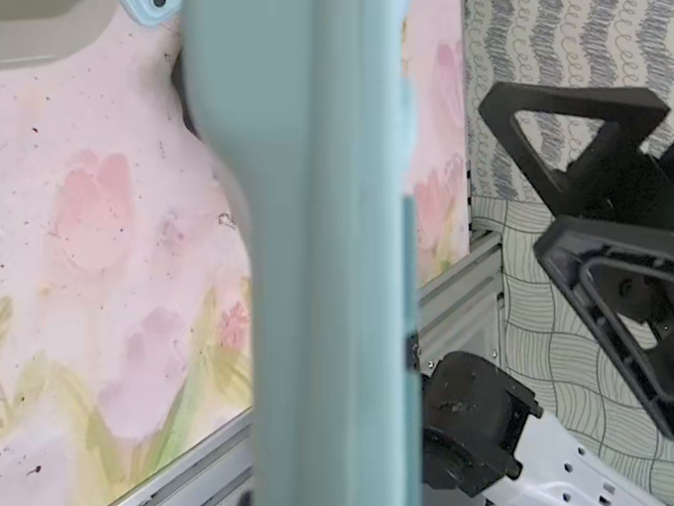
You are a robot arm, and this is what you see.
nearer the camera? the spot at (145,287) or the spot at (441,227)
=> the spot at (145,287)
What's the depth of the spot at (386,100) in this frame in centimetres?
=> 6.5 cm
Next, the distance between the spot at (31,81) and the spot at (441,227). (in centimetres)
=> 46.4 cm
